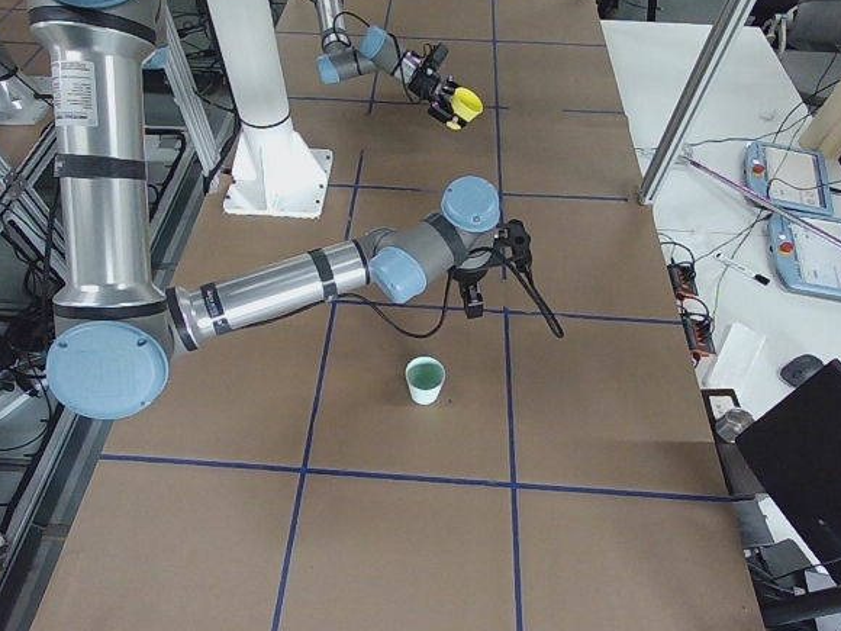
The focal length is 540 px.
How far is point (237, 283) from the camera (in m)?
0.767
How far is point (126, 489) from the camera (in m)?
1.004
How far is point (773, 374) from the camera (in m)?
1.262
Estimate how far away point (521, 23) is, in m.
1.999
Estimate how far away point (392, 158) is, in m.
1.556
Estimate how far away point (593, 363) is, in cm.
115.9
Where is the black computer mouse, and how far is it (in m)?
(796, 369), 1.232 m
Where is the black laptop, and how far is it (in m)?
(811, 456), 0.830 m
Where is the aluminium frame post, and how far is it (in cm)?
(740, 6), 101.5 cm
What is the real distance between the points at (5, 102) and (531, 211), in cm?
167.4
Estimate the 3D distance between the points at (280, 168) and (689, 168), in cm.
125.9
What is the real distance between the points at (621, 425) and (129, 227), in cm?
94.0
